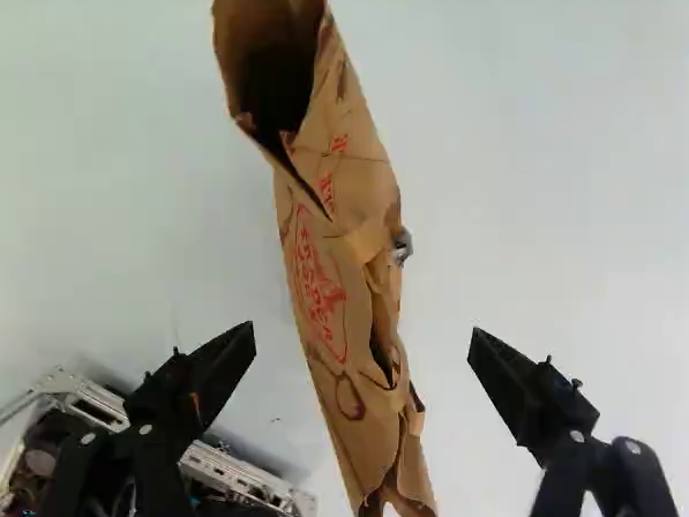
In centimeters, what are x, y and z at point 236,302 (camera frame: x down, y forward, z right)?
(8.3, 51.1, -19.7)

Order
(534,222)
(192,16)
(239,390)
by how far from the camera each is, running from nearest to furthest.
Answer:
(192,16) → (534,222) → (239,390)

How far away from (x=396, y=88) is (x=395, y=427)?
0.460 meters

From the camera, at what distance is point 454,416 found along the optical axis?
560 mm

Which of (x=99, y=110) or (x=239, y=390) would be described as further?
(x=239, y=390)

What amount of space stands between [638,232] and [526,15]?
16.90 inches

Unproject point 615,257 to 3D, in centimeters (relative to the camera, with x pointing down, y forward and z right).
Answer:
(-0.2, 49.0, 51.9)

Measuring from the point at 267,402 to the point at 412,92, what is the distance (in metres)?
0.624

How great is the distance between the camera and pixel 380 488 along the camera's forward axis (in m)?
0.197

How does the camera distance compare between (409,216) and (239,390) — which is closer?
(409,216)

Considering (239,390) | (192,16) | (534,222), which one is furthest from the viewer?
(239,390)

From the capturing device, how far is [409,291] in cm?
50.5

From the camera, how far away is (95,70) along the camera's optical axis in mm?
434

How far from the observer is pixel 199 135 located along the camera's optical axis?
45.3 centimetres

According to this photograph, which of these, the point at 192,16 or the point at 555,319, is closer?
the point at 192,16

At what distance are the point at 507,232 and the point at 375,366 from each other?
42.4 cm

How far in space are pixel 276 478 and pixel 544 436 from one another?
2.038ft

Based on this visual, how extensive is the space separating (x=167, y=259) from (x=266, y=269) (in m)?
0.166

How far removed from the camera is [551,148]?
0.453m

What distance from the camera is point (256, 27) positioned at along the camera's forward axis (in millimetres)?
144

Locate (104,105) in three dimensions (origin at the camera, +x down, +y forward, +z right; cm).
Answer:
(-23.1, 44.4, -36.3)

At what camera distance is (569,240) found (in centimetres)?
48.3

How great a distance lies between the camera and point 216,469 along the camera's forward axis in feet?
1.661
